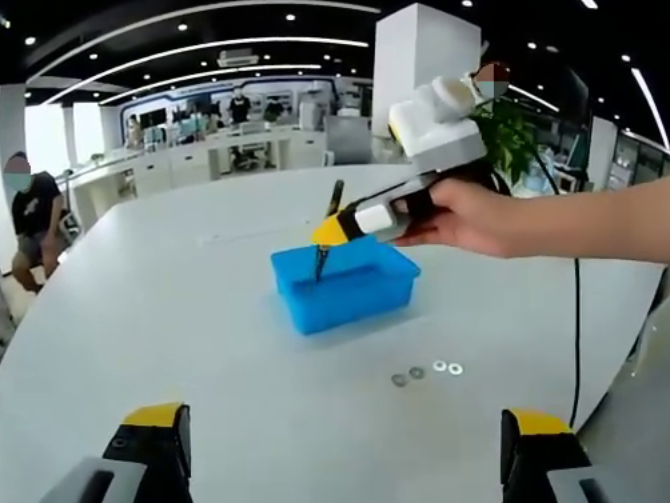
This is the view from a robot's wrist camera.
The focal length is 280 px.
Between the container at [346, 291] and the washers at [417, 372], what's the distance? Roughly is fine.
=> 120 millimetres
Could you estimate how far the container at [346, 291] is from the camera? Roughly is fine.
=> 314 millimetres
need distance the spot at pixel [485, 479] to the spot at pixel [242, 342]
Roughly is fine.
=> 296 millimetres
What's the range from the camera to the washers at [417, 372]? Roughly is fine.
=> 269 millimetres
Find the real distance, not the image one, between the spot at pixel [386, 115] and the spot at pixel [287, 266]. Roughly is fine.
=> 3153 millimetres
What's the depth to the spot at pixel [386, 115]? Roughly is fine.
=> 3009 millimetres
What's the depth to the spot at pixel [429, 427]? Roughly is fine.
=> 210 millimetres
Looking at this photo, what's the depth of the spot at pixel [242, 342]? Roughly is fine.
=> 309 millimetres
